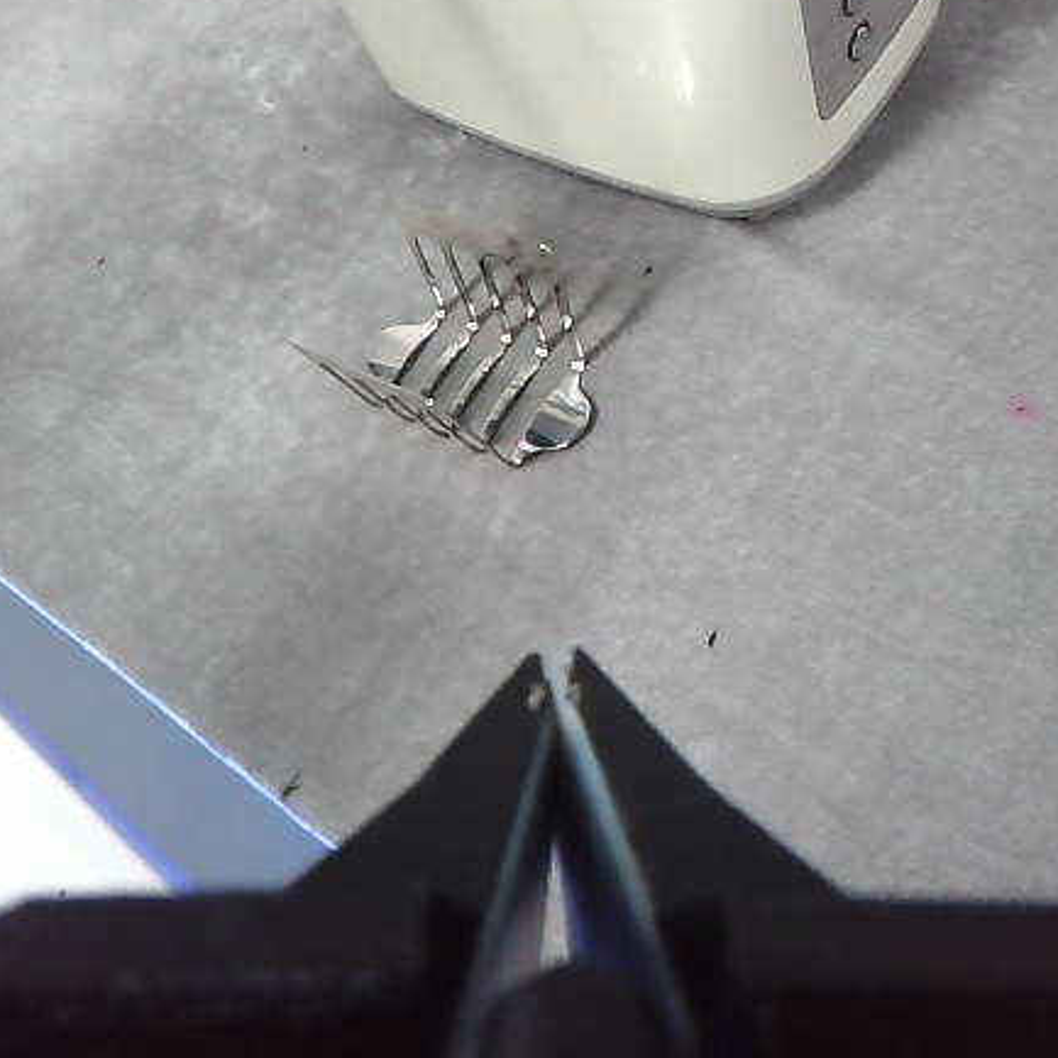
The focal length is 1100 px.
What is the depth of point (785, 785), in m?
0.348
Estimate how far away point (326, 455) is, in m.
0.468
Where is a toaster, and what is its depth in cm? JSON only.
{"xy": [692, 45], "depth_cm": 36.8}
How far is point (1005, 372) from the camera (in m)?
0.389
